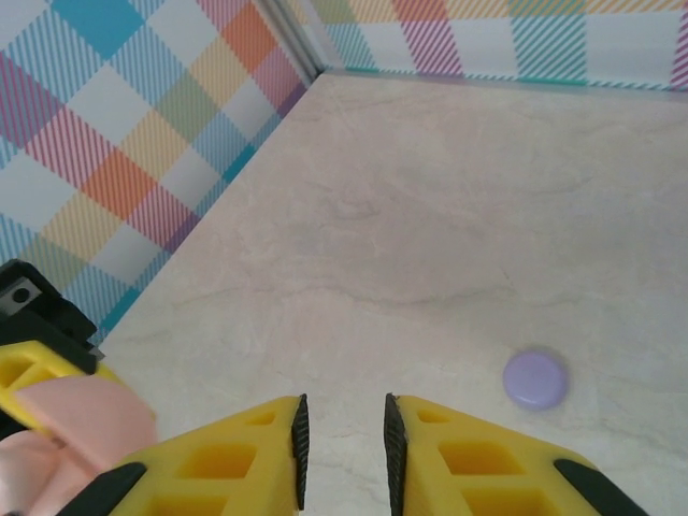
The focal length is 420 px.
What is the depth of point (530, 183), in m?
0.473
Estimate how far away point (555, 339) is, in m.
0.378
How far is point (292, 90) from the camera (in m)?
0.859
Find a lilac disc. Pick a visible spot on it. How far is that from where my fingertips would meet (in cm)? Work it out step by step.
Where the fingertips would meet: pixel (345, 418), depth ~ 9.3 cm
Lilac disc: pixel (535, 382), depth ~ 34.8 cm
Ahead = object depth - fingertip depth = 34.8 - 9.3 = 25.5 cm
Right of the fingertips ~ 16.2 cm
Down from the fingertips ~ 6.7 cm
Distance = sqrt(ahead**2 + right**2 + down**2) = sqrt(25.5**2 + 16.2**2 + 6.7**2) = 30.9 cm
